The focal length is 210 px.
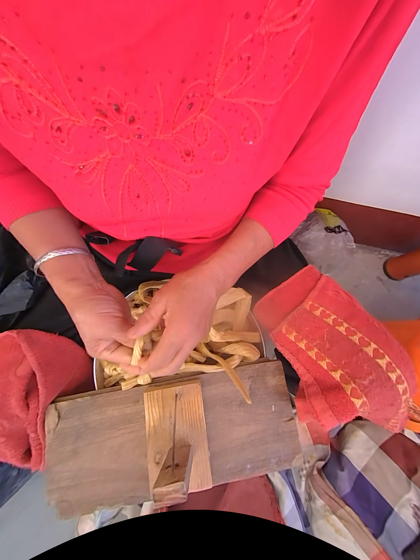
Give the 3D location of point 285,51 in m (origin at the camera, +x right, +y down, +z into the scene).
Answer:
(0.047, -0.142, 0.129)

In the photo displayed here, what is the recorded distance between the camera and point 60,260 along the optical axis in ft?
0.82

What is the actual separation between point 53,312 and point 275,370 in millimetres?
393

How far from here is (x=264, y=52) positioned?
13.1 cm

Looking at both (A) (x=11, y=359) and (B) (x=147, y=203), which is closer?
(B) (x=147, y=203)

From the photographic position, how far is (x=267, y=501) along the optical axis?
46.8 centimetres

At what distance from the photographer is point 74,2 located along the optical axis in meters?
0.10

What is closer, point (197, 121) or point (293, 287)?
point (197, 121)

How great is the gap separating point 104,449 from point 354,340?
15.55 inches

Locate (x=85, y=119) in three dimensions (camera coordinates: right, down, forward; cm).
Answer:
(-9.4, -12.1, 15.7)

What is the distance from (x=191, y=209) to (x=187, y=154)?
60mm

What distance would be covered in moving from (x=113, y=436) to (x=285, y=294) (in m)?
0.35

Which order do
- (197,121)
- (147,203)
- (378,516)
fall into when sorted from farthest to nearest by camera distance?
(378,516), (147,203), (197,121)

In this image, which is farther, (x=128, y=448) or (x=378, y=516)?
(x=378, y=516)

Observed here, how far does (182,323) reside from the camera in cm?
22.2

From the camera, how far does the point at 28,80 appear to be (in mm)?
135

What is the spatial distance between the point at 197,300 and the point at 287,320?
0.489ft

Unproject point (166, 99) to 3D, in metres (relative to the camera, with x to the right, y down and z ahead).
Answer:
(-0.031, -0.126, 0.145)

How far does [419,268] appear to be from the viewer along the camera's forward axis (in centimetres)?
63.1

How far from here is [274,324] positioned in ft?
1.05

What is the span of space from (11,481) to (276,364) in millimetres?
560

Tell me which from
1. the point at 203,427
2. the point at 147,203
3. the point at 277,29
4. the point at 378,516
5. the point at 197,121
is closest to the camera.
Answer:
the point at 277,29

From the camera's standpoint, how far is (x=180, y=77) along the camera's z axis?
135 millimetres
